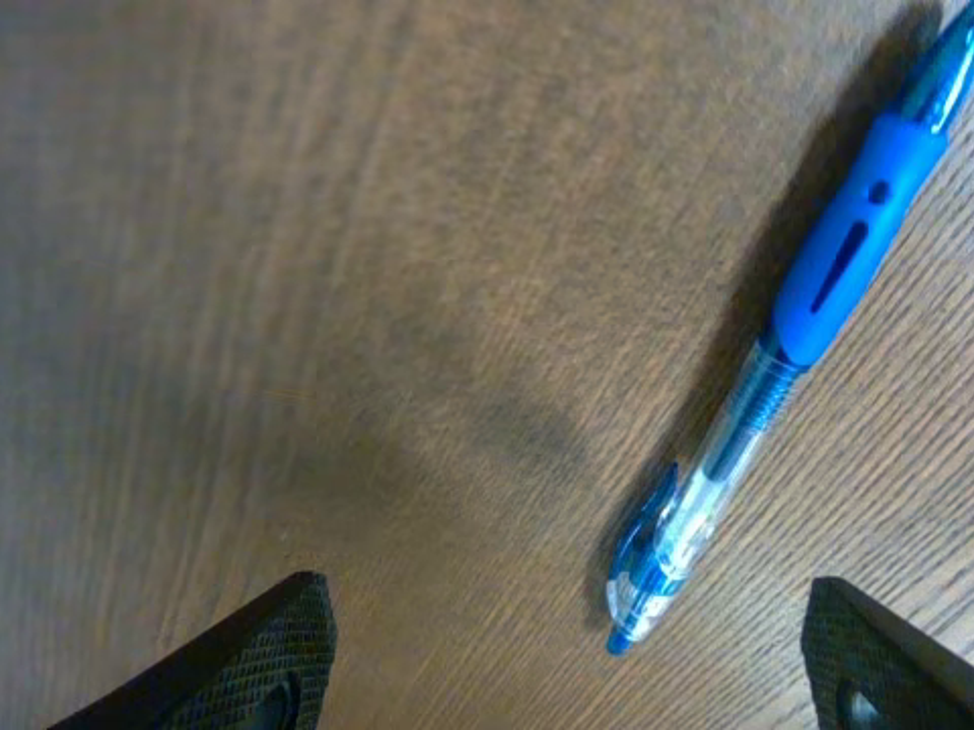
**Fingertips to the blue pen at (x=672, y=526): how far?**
0.047 metres.

